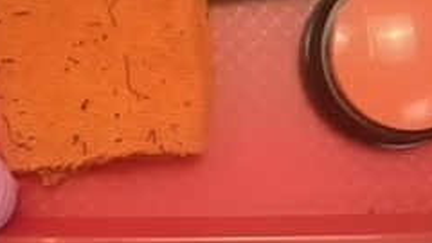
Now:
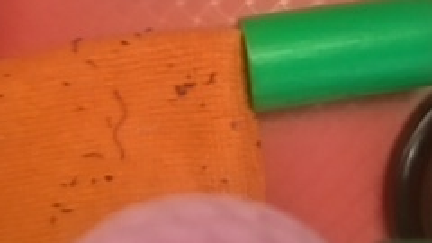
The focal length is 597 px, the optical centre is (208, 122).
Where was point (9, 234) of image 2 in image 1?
[38, 77]
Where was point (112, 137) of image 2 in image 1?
[109, 11]
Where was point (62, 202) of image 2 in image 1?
[73, 56]
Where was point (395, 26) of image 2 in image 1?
out of view
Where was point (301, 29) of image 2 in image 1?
out of view
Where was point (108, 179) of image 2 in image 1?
[104, 38]
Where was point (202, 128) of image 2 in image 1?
[168, 1]
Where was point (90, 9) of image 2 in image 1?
out of view
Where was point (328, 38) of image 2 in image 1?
out of view
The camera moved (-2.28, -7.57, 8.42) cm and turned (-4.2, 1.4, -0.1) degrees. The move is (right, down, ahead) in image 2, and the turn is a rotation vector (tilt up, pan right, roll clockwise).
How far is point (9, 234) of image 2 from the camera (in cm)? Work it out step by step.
In image 1: (38, 77)
Lens distortion: small
Without the rotation = (38, 77) rotated by (4.2, -1.4, 0.1) degrees = (21, 32)
Parallax in y = 32 − 234 = -202 px
Pixels from centre = 32 − 122 = -90 px
Depth = (focal length × move down − pixels from centre × move ahead) / parallax = (597 × (-7.57) − (-90) × 8.42) / (-202) = (-4519.29 − (-757.8)) / (-202) = -3761.49 / (-202) = 18.6 cm
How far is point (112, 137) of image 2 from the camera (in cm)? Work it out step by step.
In image 1: (109, 11)
Lens distortion: small
Without the rotation = (109, 11) rotated by (4.2, -1.4, 0.1) degrees = (92, -36)
Parallax in y = -36 − 137 = -173 px
Pixels from centre = -36 − 122 = -158 px
Depth = (focal length × move down − pixels from centre × move ahead) / parallax = (597 × (-7.57) − (-158) × 8.42) / (-173) = (-4519.29 − (-1330.36)) / (-173) = -3188.93 / (-173) = 18.4 cm
